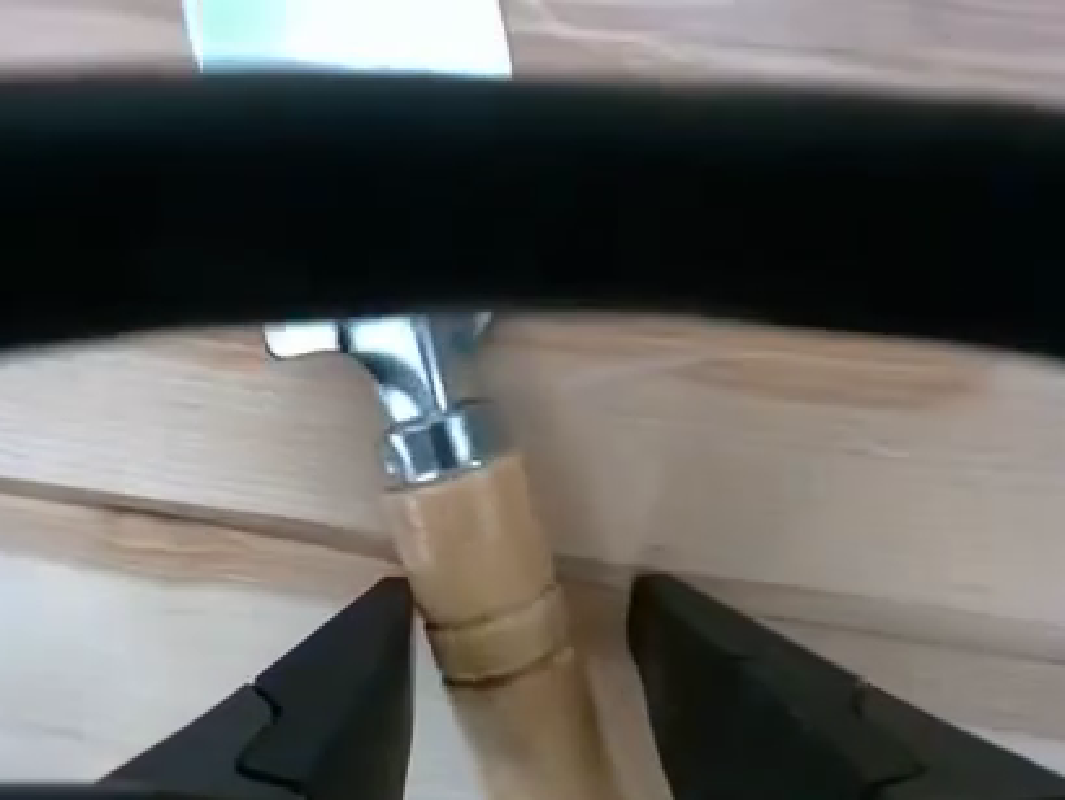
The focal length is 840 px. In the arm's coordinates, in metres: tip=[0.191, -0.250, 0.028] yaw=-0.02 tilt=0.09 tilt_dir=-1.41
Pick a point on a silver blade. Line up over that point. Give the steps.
Silver blade: at (466, 42)
Where the gripper would land: (535, 621)
Offset right in the picture: about -0.009 m
Offset up in the picture: about 0.067 m
Picture right, in the arm's axes = (cos(yaw), sin(yaw)) = (cos(-0.02), sin(-0.02)) = (1.000, -0.020)
Picture up, in the arm's axes = (-sin(yaw), cos(yaw)) = (0.020, 1.000)
Move = offset right * picture right + offset up * picture up = -0.009 * (1.000, -0.020) + 0.067 * (0.020, 1.000) = (-0.008, 0.067) m
Goal = tip + move = (0.191, -0.250) + (-0.008, 0.067) = (0.183, -0.183) m
Distance to move = sqrt((-0.008)^2 + 0.067^2) = 0.067 m
Already lined up (within 0.02 m)? 0.067 >= 0.02, so no
